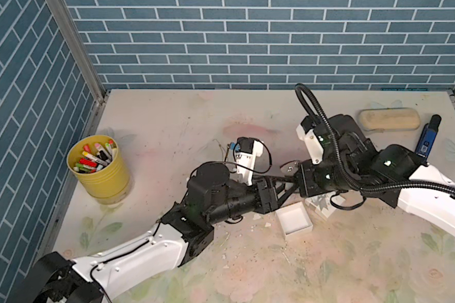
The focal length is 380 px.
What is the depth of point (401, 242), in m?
0.92
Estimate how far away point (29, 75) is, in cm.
92.0
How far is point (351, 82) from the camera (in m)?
1.26
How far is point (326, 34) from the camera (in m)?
1.10
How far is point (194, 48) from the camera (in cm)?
114.2
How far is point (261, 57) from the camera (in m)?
1.17
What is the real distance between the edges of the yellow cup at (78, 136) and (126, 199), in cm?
19.3
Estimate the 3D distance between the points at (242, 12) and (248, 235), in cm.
59.7
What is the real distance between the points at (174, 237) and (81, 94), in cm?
77.3
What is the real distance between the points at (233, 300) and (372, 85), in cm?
80.1
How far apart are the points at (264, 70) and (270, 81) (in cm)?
4.6
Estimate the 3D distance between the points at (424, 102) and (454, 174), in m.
0.28
